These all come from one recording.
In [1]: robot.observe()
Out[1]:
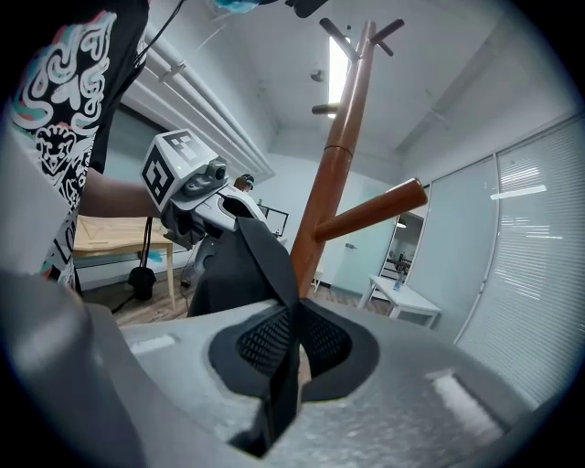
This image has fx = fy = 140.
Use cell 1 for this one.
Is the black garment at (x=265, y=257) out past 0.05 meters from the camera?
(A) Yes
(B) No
A
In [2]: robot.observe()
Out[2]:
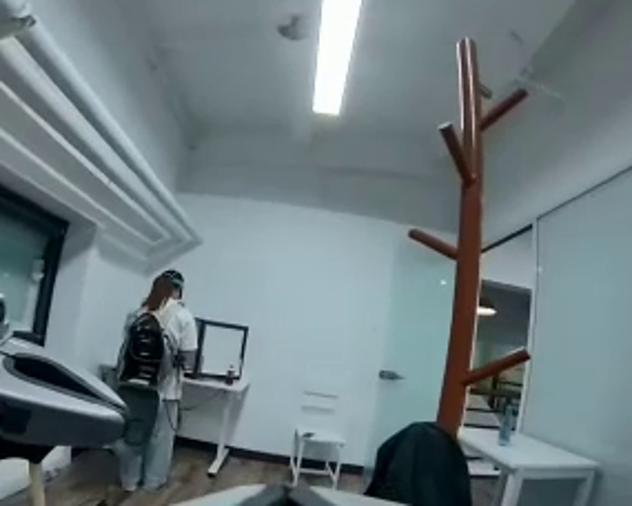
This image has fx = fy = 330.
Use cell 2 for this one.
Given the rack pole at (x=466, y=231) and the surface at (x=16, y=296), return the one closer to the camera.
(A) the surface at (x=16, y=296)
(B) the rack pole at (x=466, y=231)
B
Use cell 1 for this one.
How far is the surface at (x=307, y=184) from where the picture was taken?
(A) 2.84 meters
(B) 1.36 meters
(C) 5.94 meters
A
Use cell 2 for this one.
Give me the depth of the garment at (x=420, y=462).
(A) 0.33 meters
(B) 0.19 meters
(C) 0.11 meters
A
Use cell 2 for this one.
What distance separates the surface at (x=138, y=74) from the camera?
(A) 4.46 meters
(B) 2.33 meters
B
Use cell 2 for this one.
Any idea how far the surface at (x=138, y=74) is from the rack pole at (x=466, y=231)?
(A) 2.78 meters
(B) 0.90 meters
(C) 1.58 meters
A
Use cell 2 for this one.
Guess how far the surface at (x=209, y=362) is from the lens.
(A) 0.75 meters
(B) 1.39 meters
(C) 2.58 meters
C
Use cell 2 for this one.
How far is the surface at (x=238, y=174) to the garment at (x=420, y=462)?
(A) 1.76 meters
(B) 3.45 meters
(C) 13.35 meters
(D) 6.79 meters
B
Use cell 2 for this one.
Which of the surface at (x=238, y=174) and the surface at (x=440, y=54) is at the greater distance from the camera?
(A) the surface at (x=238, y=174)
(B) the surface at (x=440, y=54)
A
